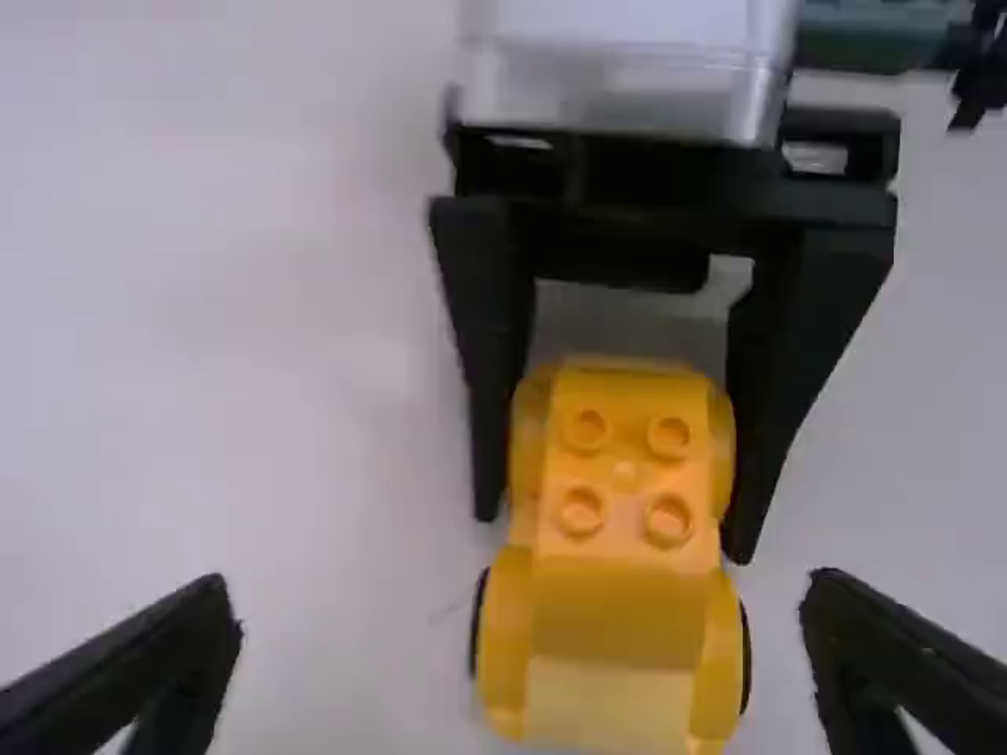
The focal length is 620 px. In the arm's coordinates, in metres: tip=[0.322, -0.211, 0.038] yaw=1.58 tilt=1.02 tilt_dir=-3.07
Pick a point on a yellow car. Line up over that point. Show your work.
Yellow car: at (628, 543)
Going straight down, the gripper lands at: (539, 644)
Error right in the picture ≈ 0.019 m
Error up in the picture ≈ 0.017 m
Picture right, in the arm's axes = (cos(yaw), sin(yaw)) = (cos(1.58), sin(1.58)) = (-0.009, 1.000)
Picture up, in the arm's axes = (-sin(yaw), cos(yaw)) = (-1.000, -0.009)
Move = error right × picture right + error up × picture up = 0.019 × (-0.009, 1.000) + 0.017 × (-1.000, -0.009) = (-0.017, 0.019) m
Target = tip + move = (0.322, -0.211) + (-0.017, 0.019) = (0.305, -0.192) m
Length of the move = √((-0.017)² + 0.019²) = 0.025 m
Already lined up (within 0.02 m)? 0.025 ≥ 0.02, so no
